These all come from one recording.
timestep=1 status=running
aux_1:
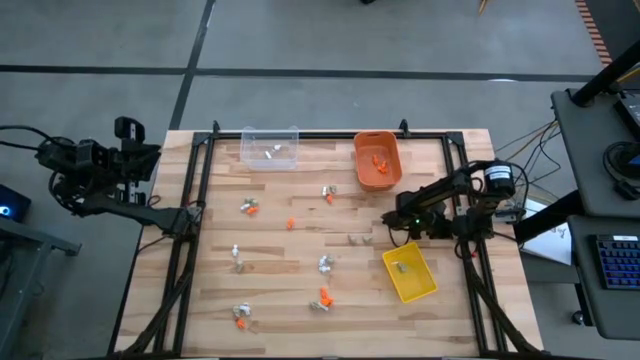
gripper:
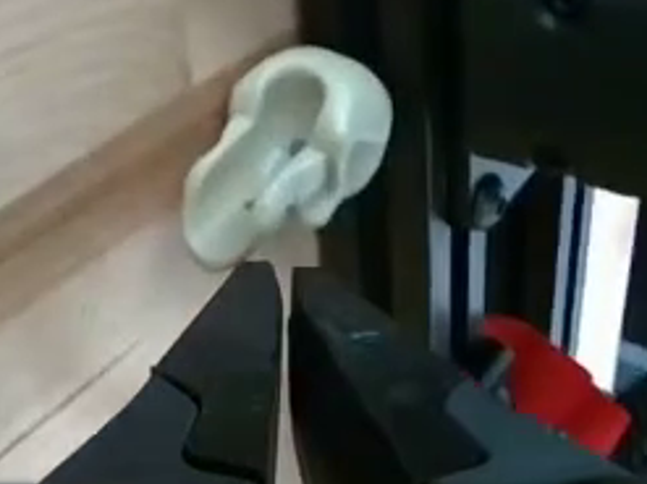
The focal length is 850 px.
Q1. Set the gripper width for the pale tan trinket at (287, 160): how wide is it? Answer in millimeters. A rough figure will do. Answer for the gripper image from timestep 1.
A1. 19 millimeters.

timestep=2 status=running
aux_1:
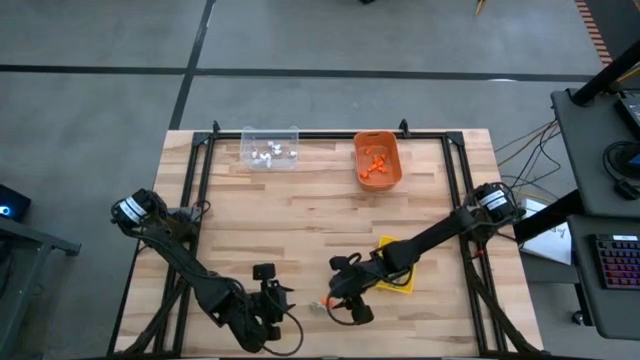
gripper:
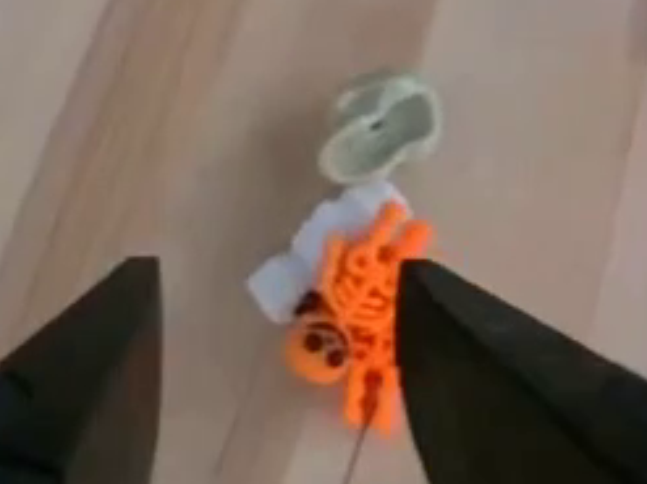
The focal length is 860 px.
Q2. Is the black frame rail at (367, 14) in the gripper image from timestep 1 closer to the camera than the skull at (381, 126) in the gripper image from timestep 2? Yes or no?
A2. Yes.

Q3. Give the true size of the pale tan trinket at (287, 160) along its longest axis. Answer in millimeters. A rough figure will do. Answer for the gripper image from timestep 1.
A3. 31 millimeters.

